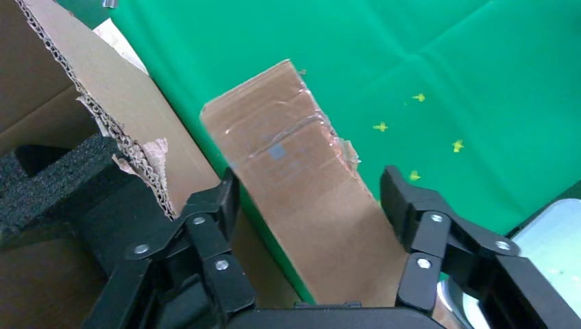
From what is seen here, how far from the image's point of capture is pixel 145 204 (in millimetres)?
384

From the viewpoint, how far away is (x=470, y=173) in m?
0.369

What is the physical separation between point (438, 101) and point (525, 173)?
140 millimetres

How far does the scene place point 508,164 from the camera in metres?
0.369

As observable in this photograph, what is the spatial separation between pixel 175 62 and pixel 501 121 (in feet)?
1.347

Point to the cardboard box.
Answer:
(308, 198)

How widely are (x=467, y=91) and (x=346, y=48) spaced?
0.526 feet

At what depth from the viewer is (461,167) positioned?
1.212ft

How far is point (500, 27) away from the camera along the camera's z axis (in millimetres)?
367

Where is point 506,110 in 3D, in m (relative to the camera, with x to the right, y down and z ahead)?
(0.269, -0.073, 0.369)

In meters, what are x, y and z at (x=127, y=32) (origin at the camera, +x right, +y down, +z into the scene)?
(-0.200, -0.166, 0.362)

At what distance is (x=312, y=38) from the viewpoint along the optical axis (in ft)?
1.231

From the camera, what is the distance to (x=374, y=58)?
0.375 metres

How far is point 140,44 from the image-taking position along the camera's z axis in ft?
1.193

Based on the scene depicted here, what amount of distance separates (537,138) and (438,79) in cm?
14.4
